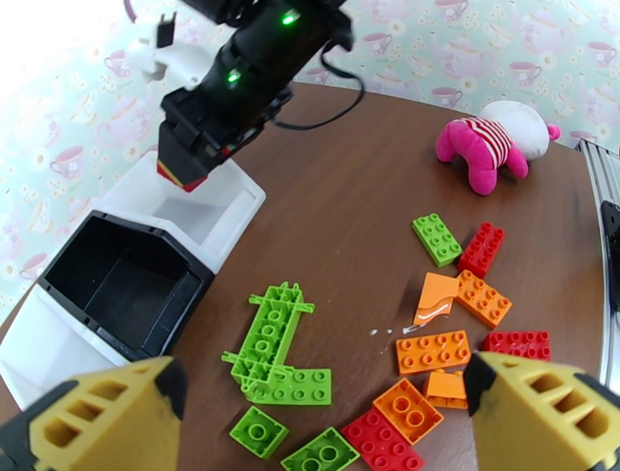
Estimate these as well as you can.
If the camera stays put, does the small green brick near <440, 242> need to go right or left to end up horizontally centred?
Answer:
Left.
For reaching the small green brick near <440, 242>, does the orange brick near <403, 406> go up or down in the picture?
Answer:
Up.
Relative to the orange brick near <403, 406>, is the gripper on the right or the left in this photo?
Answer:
Left.
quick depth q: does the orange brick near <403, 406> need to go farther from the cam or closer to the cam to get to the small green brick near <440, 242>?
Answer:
Farther.
